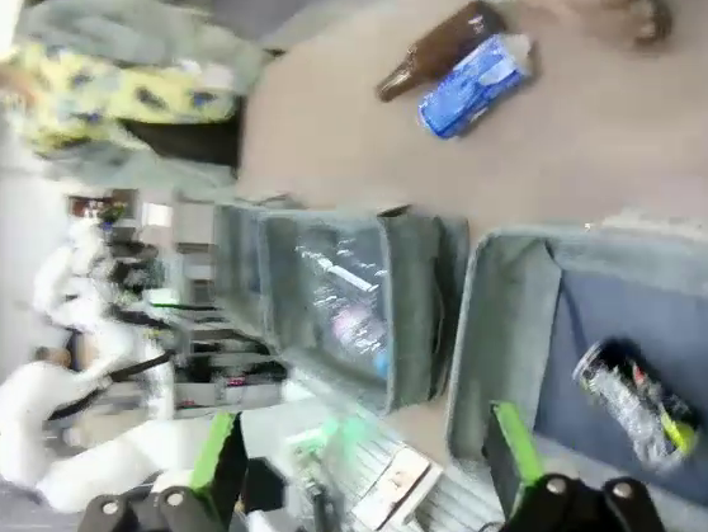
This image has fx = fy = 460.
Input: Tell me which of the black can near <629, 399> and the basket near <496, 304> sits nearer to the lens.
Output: That would be the black can.
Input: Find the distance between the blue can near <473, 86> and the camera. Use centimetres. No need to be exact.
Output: Looks like 41 centimetres.
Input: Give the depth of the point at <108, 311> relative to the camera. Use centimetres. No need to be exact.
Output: The depth is 86 centimetres.
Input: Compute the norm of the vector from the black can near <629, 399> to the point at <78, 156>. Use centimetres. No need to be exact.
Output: Around 132 centimetres, point to point.
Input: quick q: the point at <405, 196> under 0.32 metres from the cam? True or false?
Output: false
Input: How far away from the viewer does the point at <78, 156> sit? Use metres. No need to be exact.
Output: 1.09 metres, roughly.
